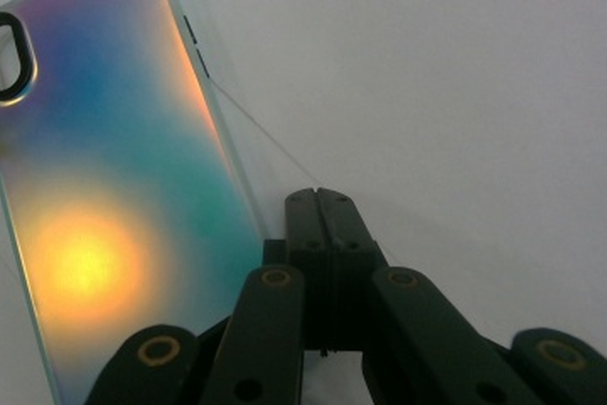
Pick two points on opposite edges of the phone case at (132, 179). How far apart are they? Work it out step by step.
Real size ≈ 7.9 cm
Endpoints: (7, 212), (233, 154)
Apparent size = √((233 − 7)² + (212 − 154)²) = 233 px
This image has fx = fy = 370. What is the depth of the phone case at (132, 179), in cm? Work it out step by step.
Depth = focal length × real size ÷ apparent size = 370 × 7.9 ÷ 233 = 12.5 cm
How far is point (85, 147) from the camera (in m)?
0.123
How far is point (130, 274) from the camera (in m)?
0.115
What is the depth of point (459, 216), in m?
0.109
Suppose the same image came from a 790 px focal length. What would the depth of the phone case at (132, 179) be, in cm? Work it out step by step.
Depth = focal length × real size ÷ apparent size = 790 × 7.9 ÷ 233 = 26.8 cm
